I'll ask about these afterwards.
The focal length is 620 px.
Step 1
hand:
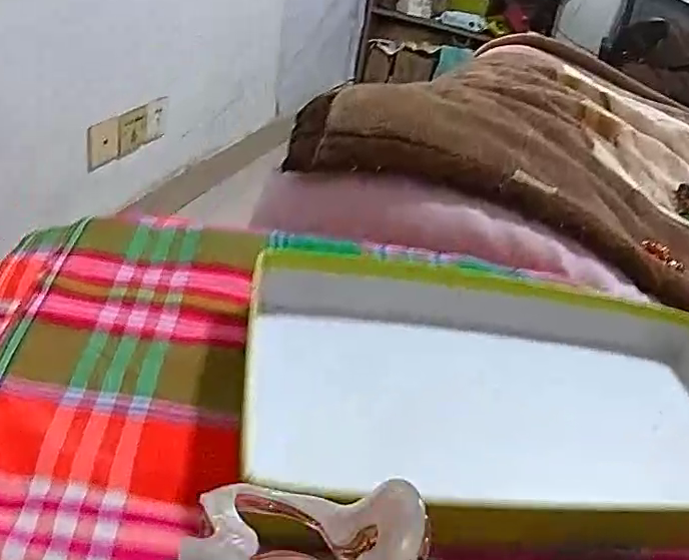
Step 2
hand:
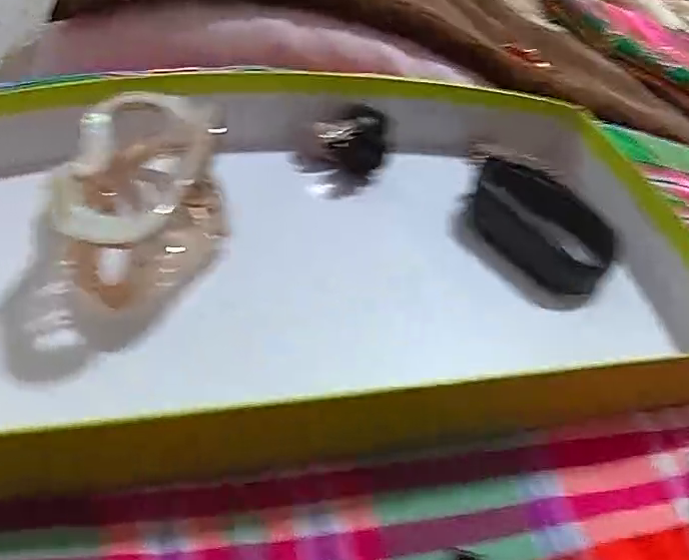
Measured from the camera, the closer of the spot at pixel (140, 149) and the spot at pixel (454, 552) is the spot at pixel (454, 552).
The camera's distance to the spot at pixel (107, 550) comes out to 121 mm.
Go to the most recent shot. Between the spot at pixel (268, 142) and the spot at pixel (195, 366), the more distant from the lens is the spot at pixel (268, 142).
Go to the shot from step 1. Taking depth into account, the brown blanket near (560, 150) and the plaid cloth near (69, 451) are 569 mm apart.
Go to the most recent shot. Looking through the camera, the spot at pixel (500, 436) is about 169 mm away.
